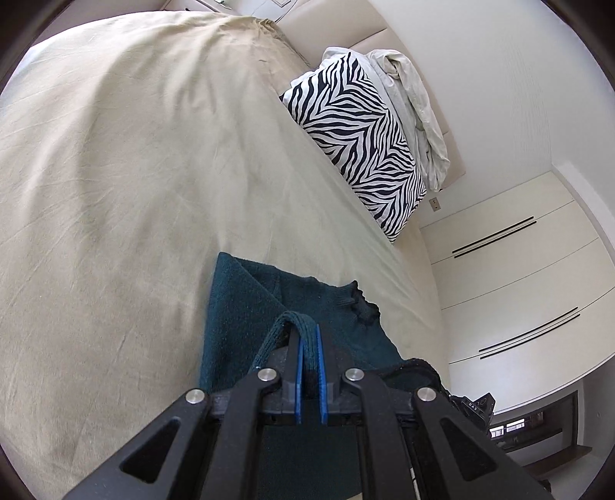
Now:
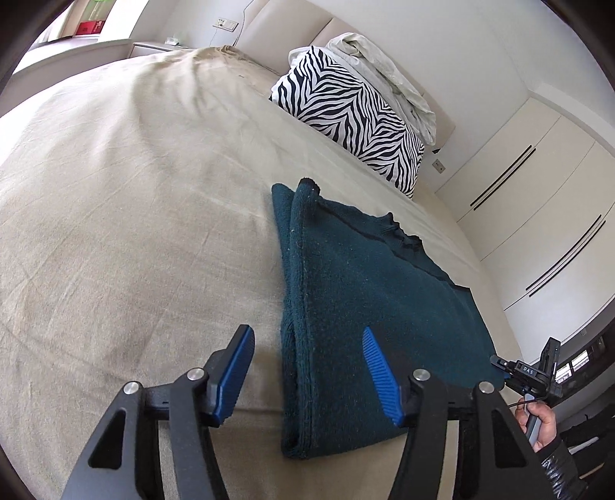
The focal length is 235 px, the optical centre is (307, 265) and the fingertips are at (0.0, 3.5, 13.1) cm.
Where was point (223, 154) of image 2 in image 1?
[175, 192]
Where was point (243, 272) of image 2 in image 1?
[157, 381]
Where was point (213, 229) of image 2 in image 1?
[130, 332]
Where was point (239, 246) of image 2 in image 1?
[156, 352]
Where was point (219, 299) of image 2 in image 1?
[132, 409]
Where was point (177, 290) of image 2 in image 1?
[95, 401]
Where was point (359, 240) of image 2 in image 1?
[304, 322]
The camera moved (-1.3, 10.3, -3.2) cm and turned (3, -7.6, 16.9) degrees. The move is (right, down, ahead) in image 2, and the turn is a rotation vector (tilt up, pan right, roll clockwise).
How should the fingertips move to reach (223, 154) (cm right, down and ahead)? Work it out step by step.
Match in image 1: (175, 192)
Lens distortion: too large to triangulate
Depth ≈ 22.2 cm
Right of the camera ≈ -9.1 cm
Down from the camera ≈ -12.0 cm
Offset = (right, down, depth) - fingertips = (-9.1, -12.0, 22.2) - (0.0, 3.5, 13.1) = (-9.1, -15.5, 9.1) cm
Would closing now pinch that exact spot? no
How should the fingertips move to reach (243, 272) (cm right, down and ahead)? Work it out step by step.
Match in image 1: (157, 381)
Lens distortion: too large to triangulate
Depth ≈ 15.4 cm
Right of the camera = (x - centre x) * depth / focal length = (243 - 307) * 15.4 / 235 = -4.2 cm
Down from the camera = (y - centre y) * depth / focal length = (272 - 265) * 15.4 / 235 = 0.5 cm
Offset = (right, down, depth) - fingertips = (-4.2, 0.5, 15.4) - (0.0, 3.5, 13.1) = (-4.2, -3.0, 2.3) cm
Would closing now pinch that exact spot? no
